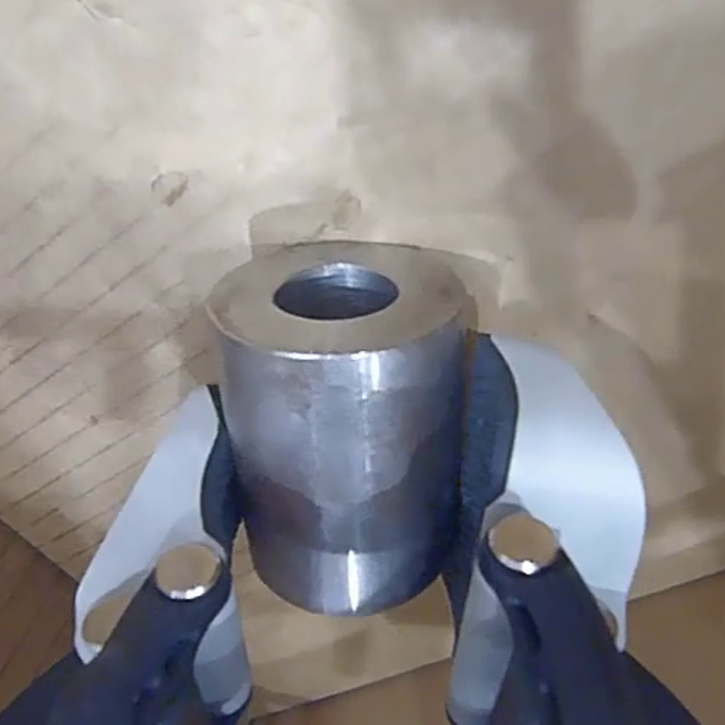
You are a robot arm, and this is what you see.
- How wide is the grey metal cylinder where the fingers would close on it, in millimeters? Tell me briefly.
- Maybe 34 millimeters.
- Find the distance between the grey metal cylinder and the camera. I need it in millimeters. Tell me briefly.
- Its depth is about 94 millimeters.
